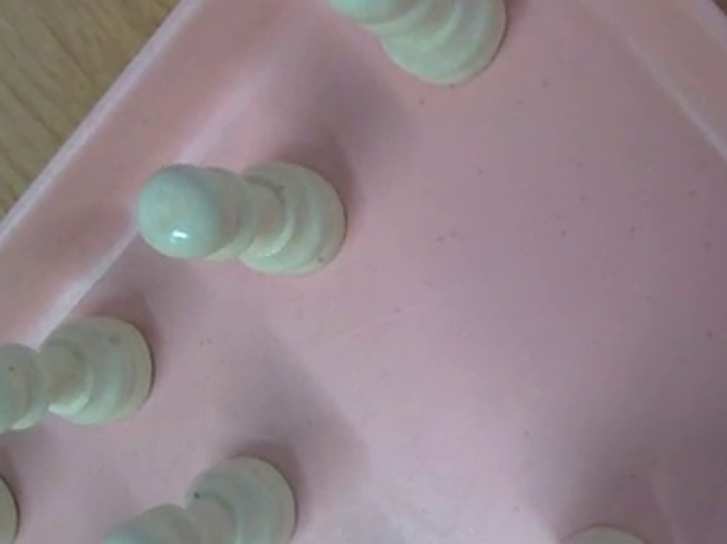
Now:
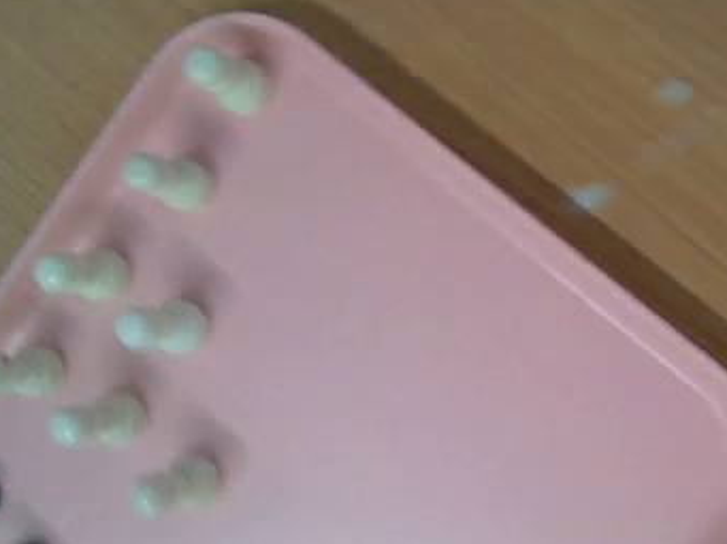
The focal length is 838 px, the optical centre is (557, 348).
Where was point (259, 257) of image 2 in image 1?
[421, 403]
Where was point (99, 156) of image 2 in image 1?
[107, 128]
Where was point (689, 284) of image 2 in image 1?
out of view
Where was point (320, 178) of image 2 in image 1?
[589, 262]
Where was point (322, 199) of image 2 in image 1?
[586, 312]
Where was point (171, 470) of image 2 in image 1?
out of view
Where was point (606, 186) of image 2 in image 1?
out of view
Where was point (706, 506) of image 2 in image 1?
out of view
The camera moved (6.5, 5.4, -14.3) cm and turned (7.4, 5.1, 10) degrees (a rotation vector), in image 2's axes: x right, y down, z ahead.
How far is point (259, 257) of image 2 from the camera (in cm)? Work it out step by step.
In image 1: (421, 403)
Lens distortion: small
Without the rotation = (421, 403) rotated by (-7.4, -5.1, -10) degrees = (362, 545)
Shift in y = 545 − 257 = 288 px
Pixels from centre = 545 − 348 = 197 px
Depth = (focal length × move down − pixels from centre × move ahead) ÷ shift = (838 × 5.4 − 197 × (-14.3)) ÷ 288 = (4525.2 − (-2817.1)) ÷ 288 = 7342.3 ÷ 288 = 25.5 cm
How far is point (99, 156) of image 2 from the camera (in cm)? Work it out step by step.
In image 1: (107, 128)
Lens distortion: small
Without the rotation = (107, 128) rotated by (-7.4, -5.1, -10) degrees = (-7, 321)
Shift in y = 321 − 156 = 165 px
Pixels from centre = 321 − 348 = -27 px
Depth = (focal length × move down − pixels from centre × move ahead) ÷ shift = (838 × 5.4 − (-27) × (-14.3)) ÷ 165 = (4525.2 − 386.1) ÷ 165 = 4139.1 ÷ 165 = 25.1 cm
